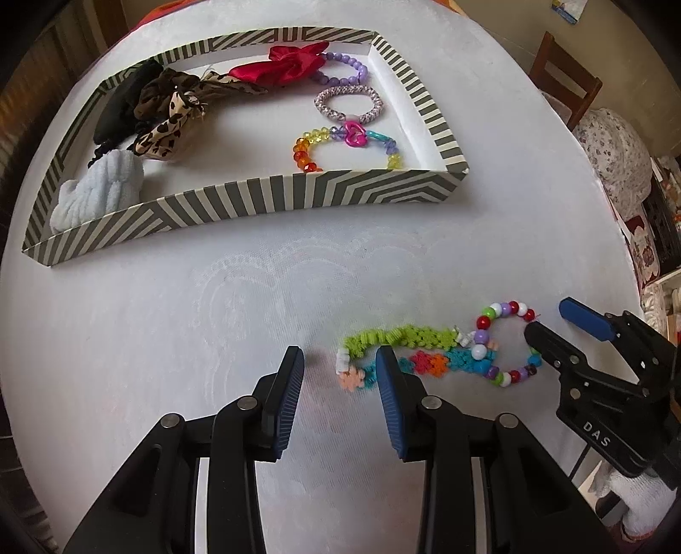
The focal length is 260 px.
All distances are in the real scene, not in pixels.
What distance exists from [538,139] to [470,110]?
12.3cm

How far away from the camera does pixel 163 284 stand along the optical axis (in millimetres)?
128

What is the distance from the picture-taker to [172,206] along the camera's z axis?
111 mm

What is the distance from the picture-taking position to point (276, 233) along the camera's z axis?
5.73 inches

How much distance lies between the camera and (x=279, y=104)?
0.566 feet

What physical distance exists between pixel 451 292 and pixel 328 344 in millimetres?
82

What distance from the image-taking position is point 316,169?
0.15 m

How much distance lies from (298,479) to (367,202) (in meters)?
0.17

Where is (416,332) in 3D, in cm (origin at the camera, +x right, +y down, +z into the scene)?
(4.3, 2.6, 14.2)

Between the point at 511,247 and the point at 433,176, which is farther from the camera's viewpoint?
the point at 511,247

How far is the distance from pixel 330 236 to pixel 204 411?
122 mm

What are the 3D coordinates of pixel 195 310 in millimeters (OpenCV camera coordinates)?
(-80, 14, 129)

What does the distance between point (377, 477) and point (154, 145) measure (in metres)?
0.24

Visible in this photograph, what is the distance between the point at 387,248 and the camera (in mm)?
154

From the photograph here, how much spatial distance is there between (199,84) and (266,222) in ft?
0.45

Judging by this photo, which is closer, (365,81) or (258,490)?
(258,490)

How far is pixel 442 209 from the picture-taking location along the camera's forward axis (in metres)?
0.17

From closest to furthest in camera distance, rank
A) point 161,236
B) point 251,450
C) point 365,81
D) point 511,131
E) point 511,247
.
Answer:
point 251,450 → point 161,236 → point 511,247 → point 365,81 → point 511,131

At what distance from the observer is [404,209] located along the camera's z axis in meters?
0.16

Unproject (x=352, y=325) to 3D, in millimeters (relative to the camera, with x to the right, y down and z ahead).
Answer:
(7, 21, 140)

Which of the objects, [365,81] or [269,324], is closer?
[269,324]

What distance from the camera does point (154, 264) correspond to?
130 mm

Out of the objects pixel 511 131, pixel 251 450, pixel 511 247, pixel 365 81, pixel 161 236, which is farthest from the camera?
pixel 511 131
